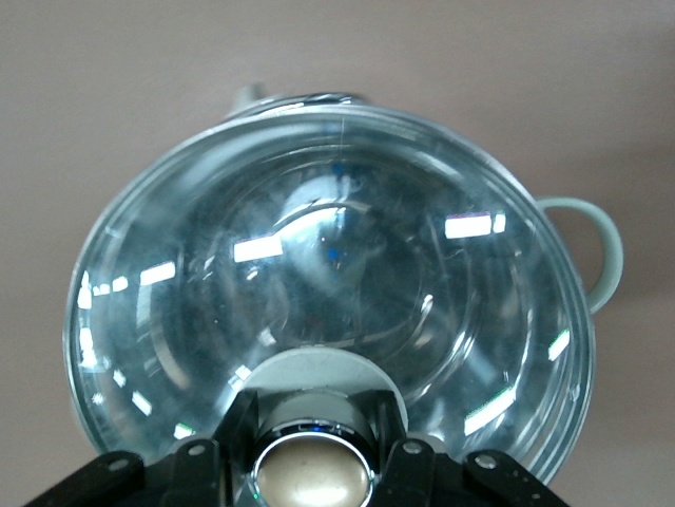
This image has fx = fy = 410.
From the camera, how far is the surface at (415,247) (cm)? It's 21.7 cm away.
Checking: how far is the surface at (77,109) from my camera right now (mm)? The surface at (77,109) sits about 308 mm away.
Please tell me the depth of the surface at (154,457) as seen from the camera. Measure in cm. About 20.2 cm from the camera.
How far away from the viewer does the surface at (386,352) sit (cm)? Roughly 22.4 cm.
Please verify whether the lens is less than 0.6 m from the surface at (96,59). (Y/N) Y.
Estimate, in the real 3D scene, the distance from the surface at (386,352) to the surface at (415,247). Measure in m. approx 0.059 m
